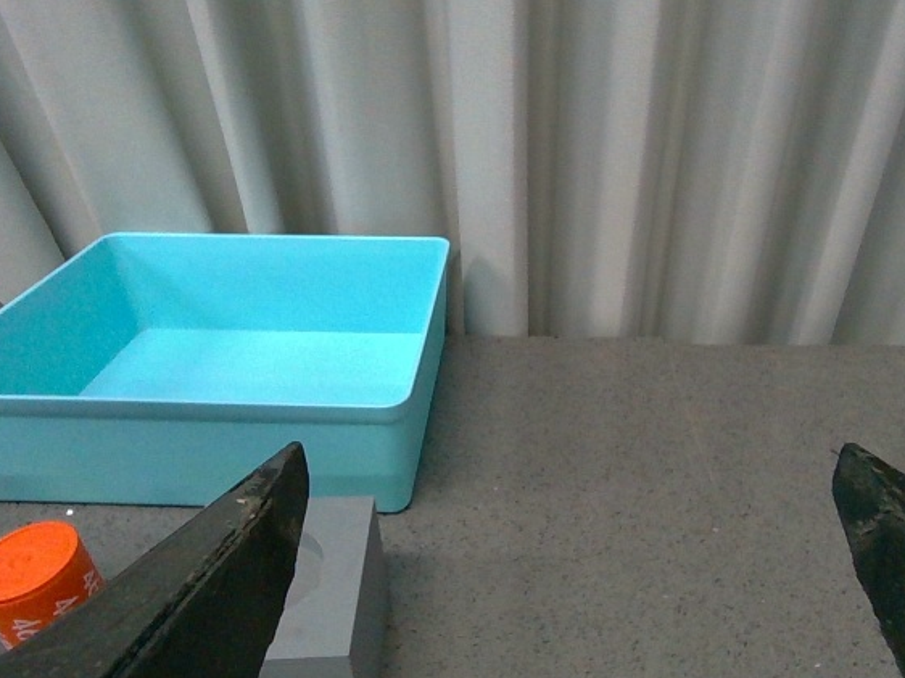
Prompt: Report the horizontal and vertical correction that brings the gripper in line with the cylinder at (37, 578).
Response: left: 224 mm and down: 182 mm

Prompt: the round-recess cube at (330, 606) less than 500 mm from the end effector fingertips
Reply YES or NO.
Response: YES

Prompt: Along the direction of approach, how far does the cylinder at (37, 578) lie ahead of the tips?
Response: 116 mm

